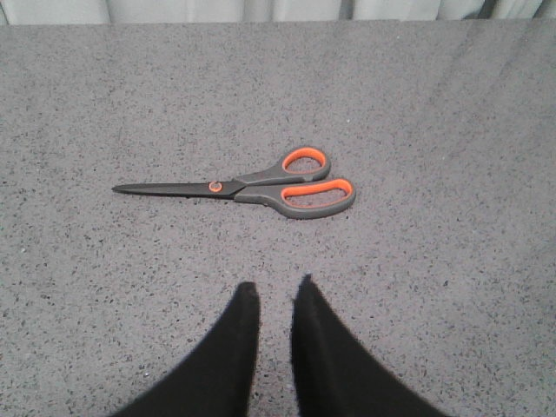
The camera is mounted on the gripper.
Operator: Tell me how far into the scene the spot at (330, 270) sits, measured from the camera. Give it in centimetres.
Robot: 32.7 centimetres
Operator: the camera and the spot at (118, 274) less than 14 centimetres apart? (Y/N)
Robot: N
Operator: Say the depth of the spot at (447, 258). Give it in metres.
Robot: 0.350 metres
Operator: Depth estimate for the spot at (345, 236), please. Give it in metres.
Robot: 0.350 metres
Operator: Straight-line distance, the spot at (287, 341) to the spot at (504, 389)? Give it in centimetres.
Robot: 14.8 centimetres
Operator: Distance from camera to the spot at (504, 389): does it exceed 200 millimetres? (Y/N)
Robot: Y
